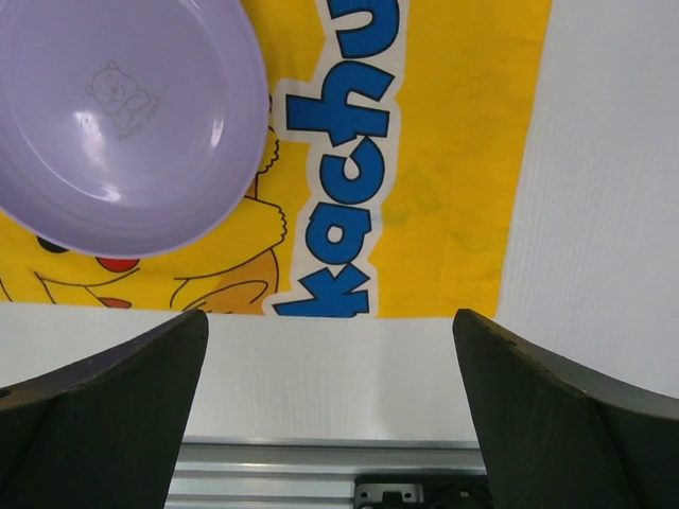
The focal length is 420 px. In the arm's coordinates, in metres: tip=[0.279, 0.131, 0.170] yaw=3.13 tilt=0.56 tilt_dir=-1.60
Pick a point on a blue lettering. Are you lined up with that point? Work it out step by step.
Blue lettering: pixel (341, 197)
Going straight down, the gripper lands at: (328, 220)
Gap right in the image ≈ 0.009 m
Gap up in the image ≈ 0.016 m
Image right, in the arm's axes = (cos(yaw), sin(yaw)) = (cos(3.13), sin(3.13)) = (-1.000, 0.012)
Image up, in the arm's axes = (-sin(yaw), cos(yaw)) = (-0.012, -1.000)
Move = gap right × image right + gap up × image up = 0.009 × (-1.000, 0.012) + 0.016 × (-0.012, -1.000) = (-0.009, -0.016) m
Target = tip + move = (0.279, 0.131) + (-0.009, -0.016) = (0.270, 0.115) m
Distance to move = √((-0.009)² + (-0.016)²) = 0.018 m
Lined up (within 0.02 m)? 0.018 < 0.02, so yes
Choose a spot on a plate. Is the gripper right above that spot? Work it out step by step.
Plate: pixel (118, 117)
Going straight down, the gripper lands at: (328, 220)
Gap right in the image ≈ -0.136 m
Gap up in the image ≈ 0.068 m
Image right, in the arm's axes = (cos(yaw), sin(yaw)) = (cos(3.13), sin(3.13)) = (-1.000, 0.012)
Image up, in the arm's axes = (-sin(yaw), cos(yaw)) = (-0.012, -1.000)
Move = gap right × image right + gap up × image up = -0.136 × (-1.000, 0.012) + 0.068 × (-0.012, -1.000) = (0.135, -0.070) m
Target = tip + move = (0.279, 0.131) + (0.135, -0.070) = (0.414, 0.061) m
Distance to move = √(0.135² + (-0.070)²) = 0.152 m
Lined up (within 0.02 m)? 0.152 ≥ 0.02, so no
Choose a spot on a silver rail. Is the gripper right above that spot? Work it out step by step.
Silver rail: pixel (318, 467)
Going straight down, the gripper lands at: (328, 220)
Gap right in the image ≈ -0.007 m
Gap up in the image ≈ -0.234 m
Image right, in the arm's axes = (cos(yaw), sin(yaw)) = (cos(3.13), sin(3.13)) = (-1.000, 0.012)
Image up, in the arm's axes = (-sin(yaw), cos(yaw)) = (-0.012, -1.000)
Move = gap right × image right + gap up × image up = -0.007 × (-1.000, 0.012) + (-0.234) × (-0.012, -1.000) = (0.010, 0.234) m
Target = tip + move = (0.279, 0.131) + (0.010, 0.234) = (0.289, 0.365) m
Distance to move = √(0.010² + 0.234²) = 0.234 m
Lined up (within 0.02 m)? 0.234 ≥ 0.02, so no
